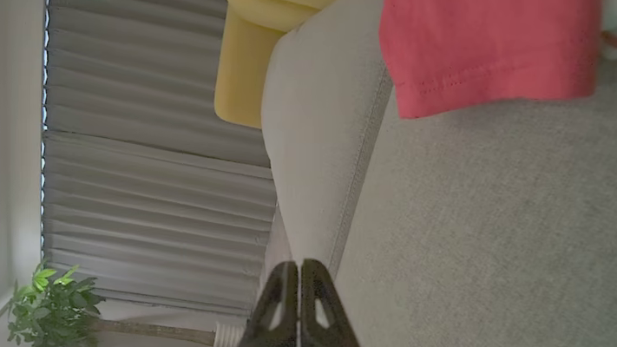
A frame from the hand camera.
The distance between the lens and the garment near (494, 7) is 0.18 m.
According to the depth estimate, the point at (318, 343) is 0.07 m from the camera.
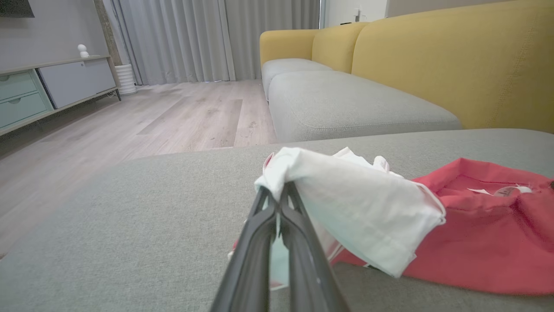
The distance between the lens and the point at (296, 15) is 3.17 m.
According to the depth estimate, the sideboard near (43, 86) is 1.52 m from the camera.
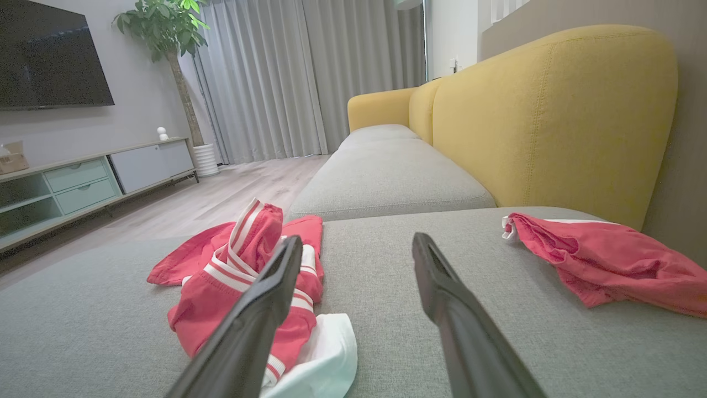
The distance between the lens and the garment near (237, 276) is 0.23 m.
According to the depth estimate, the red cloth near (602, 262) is 0.23 m from the camera.
